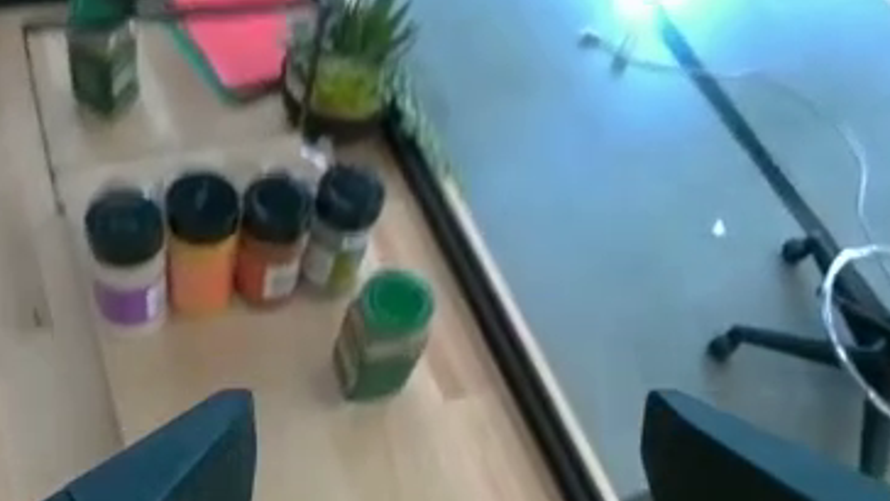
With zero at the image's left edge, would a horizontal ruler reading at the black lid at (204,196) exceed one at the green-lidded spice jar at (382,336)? no
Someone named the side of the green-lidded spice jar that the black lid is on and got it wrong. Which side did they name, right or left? right
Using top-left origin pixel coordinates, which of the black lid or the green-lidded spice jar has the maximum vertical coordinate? the green-lidded spice jar
